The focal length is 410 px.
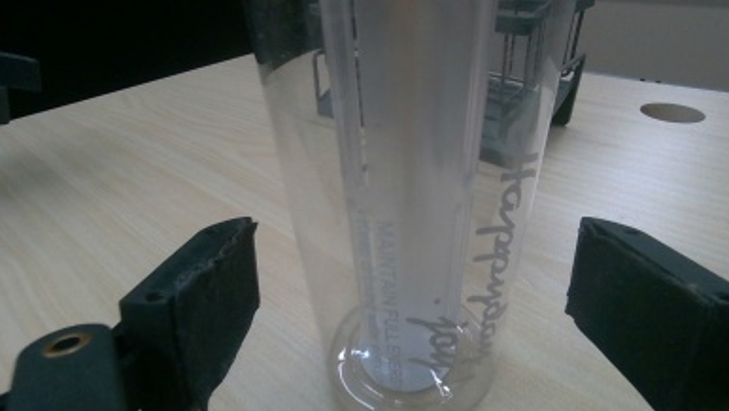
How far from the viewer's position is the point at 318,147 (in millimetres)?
102

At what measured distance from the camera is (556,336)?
0.176 m

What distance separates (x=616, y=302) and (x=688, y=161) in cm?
28.6

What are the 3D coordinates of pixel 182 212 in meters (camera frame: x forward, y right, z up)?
(0.278, -0.122, -0.004)

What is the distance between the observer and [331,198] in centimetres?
11.0

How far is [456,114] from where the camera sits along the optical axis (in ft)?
0.298

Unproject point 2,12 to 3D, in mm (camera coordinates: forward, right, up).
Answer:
(559, -478, 257)

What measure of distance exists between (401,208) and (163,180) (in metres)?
0.268

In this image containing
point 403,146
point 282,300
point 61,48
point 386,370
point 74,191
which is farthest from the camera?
point 61,48

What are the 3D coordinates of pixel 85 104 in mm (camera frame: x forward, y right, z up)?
(480, -321, 117)

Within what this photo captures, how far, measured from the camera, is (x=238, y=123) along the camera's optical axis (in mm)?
403

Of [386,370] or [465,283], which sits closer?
[465,283]

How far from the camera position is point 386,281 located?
0.389 ft

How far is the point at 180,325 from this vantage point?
65mm

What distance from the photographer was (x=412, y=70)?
84 millimetres

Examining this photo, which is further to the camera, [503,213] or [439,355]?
[439,355]

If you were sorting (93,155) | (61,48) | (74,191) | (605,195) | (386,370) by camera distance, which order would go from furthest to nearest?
(61,48) → (93,155) → (74,191) → (605,195) → (386,370)

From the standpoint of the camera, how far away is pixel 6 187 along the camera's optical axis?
0.322m

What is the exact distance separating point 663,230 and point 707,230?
0.024 meters

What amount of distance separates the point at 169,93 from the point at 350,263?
1.523 ft

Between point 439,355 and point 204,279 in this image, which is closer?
point 204,279

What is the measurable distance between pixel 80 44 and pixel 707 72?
5.799 feet
